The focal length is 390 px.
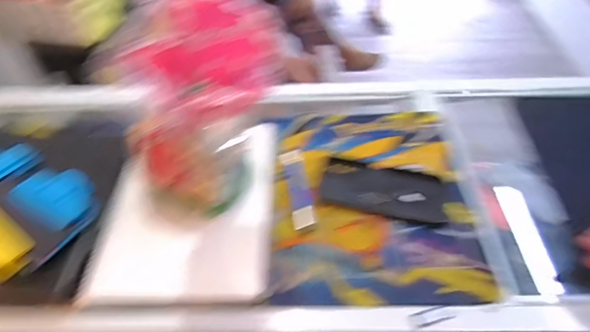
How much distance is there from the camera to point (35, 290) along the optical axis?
424 millimetres

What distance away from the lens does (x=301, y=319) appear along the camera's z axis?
15.99 inches

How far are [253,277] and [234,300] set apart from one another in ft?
0.099

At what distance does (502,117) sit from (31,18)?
911 mm

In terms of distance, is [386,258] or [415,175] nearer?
[386,258]

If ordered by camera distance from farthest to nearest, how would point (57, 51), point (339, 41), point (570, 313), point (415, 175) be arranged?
1. point (339, 41)
2. point (57, 51)
3. point (415, 175)
4. point (570, 313)

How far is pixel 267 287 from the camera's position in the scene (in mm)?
421

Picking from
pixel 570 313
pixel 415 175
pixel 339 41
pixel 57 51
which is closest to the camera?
pixel 570 313

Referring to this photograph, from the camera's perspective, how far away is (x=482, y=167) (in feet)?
2.422

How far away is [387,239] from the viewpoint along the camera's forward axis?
1.509ft

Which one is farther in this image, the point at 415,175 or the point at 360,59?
the point at 360,59

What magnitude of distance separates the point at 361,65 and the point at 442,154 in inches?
62.80

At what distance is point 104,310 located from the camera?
0.407 meters

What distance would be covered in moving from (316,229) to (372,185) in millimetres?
101

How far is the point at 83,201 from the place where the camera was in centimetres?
45.9

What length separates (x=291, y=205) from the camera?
1.621 feet

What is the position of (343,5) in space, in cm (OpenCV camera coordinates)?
(33.6, -110.1, 268.4)

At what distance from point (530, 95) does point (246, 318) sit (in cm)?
55.1

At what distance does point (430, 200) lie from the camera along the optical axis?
48.9 centimetres

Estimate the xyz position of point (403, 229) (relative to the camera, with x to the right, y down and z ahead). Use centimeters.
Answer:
(12.9, 7.5, 46.3)

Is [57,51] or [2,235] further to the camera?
[57,51]

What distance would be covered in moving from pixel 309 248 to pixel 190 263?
134 mm

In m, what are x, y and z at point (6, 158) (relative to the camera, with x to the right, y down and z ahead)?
(-0.360, -0.009, 0.488)
